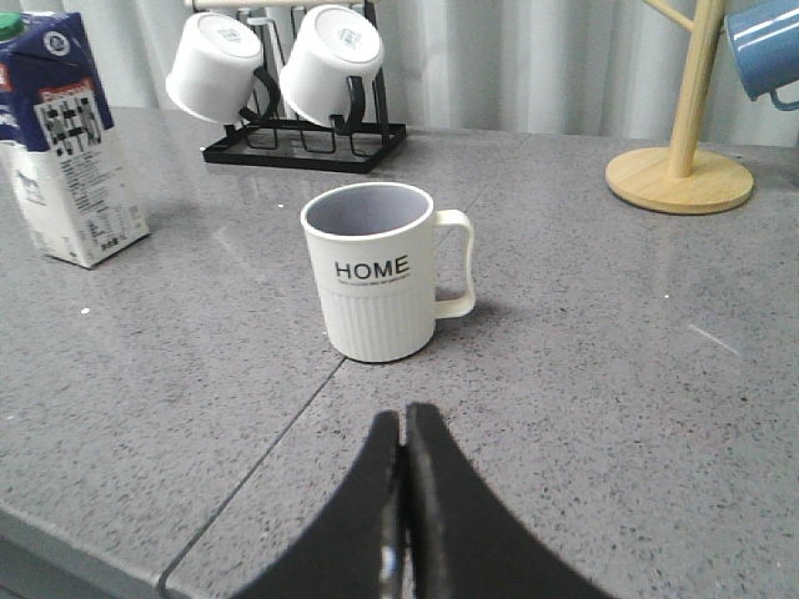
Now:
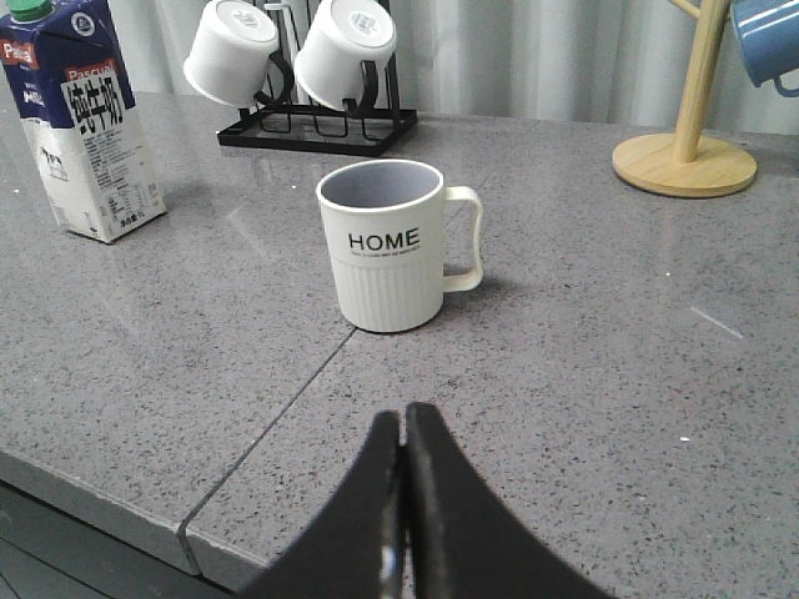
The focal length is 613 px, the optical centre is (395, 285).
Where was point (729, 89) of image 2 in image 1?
[722, 100]
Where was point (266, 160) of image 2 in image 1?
[253, 177]
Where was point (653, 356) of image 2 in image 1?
[654, 385]
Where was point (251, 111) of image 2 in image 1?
[236, 127]
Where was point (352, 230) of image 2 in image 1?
[339, 258]
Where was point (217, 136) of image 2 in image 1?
[203, 153]
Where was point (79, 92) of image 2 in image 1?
[54, 114]
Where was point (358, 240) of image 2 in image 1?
[346, 268]
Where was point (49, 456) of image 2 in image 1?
[23, 501]
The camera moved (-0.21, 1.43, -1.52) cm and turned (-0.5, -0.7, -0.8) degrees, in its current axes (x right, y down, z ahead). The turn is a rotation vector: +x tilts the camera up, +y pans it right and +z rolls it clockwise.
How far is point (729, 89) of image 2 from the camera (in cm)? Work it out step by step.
In image 1: (722, 100)
Lens distortion: small
Corrected for the turn = (722, 100) rotated by (0.5, 0.7, 0.8) degrees = (735, 98)
Shift in y = 98 - 89 = 9 px, too small to triangulate
Depth: about 69.7 cm
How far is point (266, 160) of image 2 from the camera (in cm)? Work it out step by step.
In image 1: (253, 177)
Lens distortion: small
Corrected for the turn = (253, 177) rotated by (0.5, 0.7, 0.8) degrees = (262, 170)
Shift in y = 170 - 160 = 10 px
Pixels from centre = 170 - 285 = -115 px
Depth = (focal length * move down - pixels from centre * move ahead) / shift = (613 * 1.43 - (-115) * (-1.52)) / 10 = (876.59 - 174.8) / 10 = 701.79 / 10 = 70.2 cm
